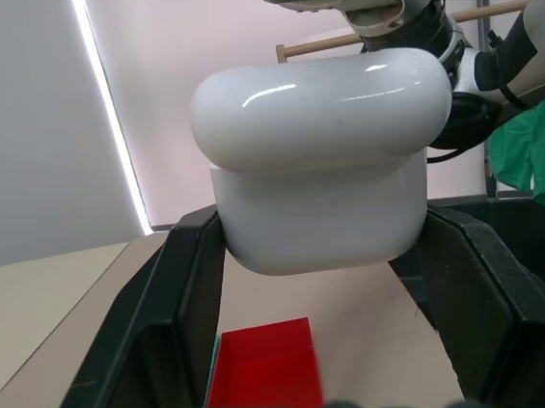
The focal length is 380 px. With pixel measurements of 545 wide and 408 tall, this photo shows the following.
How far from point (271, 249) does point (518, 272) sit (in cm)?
5.0

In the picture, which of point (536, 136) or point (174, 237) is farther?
point (536, 136)

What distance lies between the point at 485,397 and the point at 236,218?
2.38 inches

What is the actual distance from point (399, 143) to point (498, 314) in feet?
0.114

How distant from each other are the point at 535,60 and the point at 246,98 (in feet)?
0.901

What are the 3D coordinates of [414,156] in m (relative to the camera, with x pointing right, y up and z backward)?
(0.031, 0.010, -0.082)

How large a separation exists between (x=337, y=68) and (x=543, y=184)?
2.986 feet

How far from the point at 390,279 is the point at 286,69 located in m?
0.358

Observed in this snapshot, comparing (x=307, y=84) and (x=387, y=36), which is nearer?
(x=307, y=84)

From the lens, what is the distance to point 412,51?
0.074 meters

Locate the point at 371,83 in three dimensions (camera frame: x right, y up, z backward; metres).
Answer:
(0.019, 0.023, -0.070)

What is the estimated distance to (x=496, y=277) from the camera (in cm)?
6.3

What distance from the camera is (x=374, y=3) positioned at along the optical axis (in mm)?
220

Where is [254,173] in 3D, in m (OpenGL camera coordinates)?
(-0.004, 0.007, -0.081)

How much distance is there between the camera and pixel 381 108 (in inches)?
2.72

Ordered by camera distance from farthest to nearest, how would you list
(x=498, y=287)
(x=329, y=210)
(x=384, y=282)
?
(x=384, y=282), (x=329, y=210), (x=498, y=287)

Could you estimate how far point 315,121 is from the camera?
0.070 meters

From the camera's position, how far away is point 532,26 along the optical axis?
24.7 cm

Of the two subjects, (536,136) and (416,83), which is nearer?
(416,83)

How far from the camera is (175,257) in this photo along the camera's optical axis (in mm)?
73

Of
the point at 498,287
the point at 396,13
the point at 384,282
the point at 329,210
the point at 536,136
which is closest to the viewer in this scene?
the point at 498,287

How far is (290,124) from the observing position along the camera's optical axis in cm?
7.0

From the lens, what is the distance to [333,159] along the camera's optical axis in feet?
0.246
